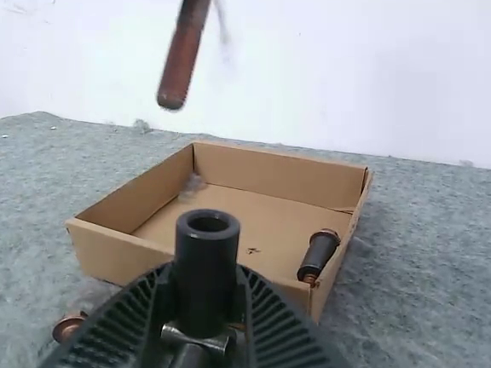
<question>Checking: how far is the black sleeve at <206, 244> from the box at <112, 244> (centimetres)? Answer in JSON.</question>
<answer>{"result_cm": 12.5}</answer>
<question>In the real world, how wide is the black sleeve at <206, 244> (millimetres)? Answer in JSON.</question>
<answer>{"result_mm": 19}</answer>
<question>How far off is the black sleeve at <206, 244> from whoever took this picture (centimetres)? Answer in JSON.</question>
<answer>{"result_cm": 10.4}</answer>
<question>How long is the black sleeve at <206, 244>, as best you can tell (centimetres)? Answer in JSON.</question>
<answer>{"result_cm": 4.0}</answer>
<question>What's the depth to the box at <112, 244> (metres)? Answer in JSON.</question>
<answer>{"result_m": 0.213}</answer>
